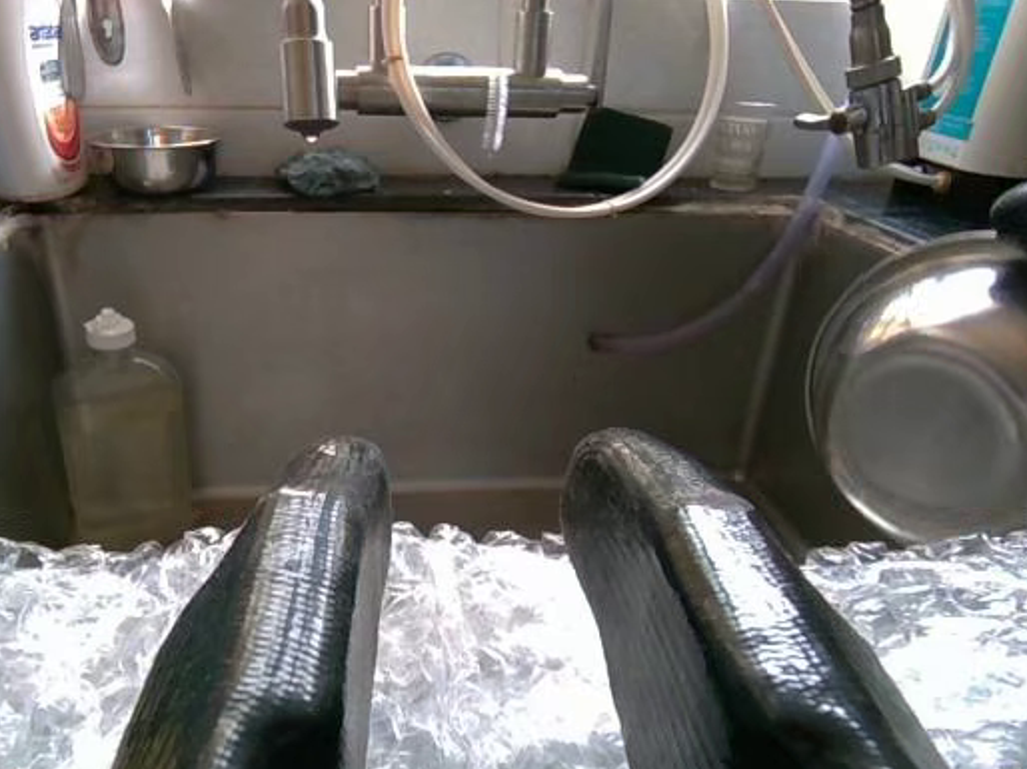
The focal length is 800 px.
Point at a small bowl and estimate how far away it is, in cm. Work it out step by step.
Pixel: (160, 160)
Opposite edges: (112, 160), (214, 160)
Size in pixels = 214 − 112 = 102 px
Physical size ≈ 6.4 cm
Distance from the camera = focal length × physical size ÷ size in pixels = 800 × 6.4 ÷ 102 = 50.2 cm
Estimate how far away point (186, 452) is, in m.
0.560
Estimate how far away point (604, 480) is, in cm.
8.6
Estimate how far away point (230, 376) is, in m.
0.572
